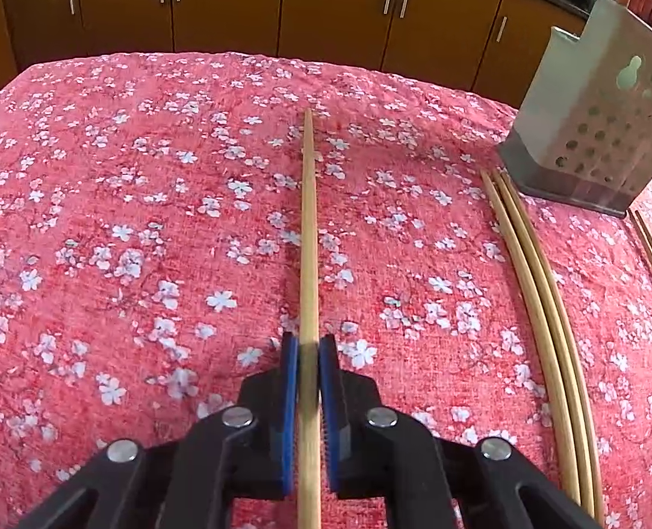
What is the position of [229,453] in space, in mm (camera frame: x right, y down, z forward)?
(-19, 39, 67)

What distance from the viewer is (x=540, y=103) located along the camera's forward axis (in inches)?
7.67

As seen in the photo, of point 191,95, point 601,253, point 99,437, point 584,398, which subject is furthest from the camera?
point 191,95

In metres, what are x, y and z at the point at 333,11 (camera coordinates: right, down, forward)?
(0.035, -0.843, 1.025)

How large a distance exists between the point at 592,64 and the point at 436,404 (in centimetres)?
19.3

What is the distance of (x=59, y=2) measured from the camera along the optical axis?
82.4cm

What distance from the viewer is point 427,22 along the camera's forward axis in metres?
1.05

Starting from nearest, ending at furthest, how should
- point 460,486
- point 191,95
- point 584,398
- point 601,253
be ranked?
point 460,486 < point 584,398 < point 601,253 < point 191,95

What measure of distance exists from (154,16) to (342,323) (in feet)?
4.42

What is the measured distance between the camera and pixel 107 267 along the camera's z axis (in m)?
0.14

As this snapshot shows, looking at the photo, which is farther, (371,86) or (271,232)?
(371,86)

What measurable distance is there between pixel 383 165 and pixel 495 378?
132mm

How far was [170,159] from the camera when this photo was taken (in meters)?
0.18

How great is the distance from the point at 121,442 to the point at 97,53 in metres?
1.52

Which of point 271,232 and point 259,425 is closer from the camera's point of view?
point 259,425

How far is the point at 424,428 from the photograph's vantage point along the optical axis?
7.5cm

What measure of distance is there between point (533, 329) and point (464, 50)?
1.34 m

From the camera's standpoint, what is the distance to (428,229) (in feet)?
0.59

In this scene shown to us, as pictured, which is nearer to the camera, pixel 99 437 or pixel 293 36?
pixel 99 437

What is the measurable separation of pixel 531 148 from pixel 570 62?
66 mm

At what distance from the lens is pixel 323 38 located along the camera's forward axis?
1109 millimetres

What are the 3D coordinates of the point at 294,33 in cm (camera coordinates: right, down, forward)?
(-10.0, -78.9, 108.8)

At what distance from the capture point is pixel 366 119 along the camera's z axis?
239mm
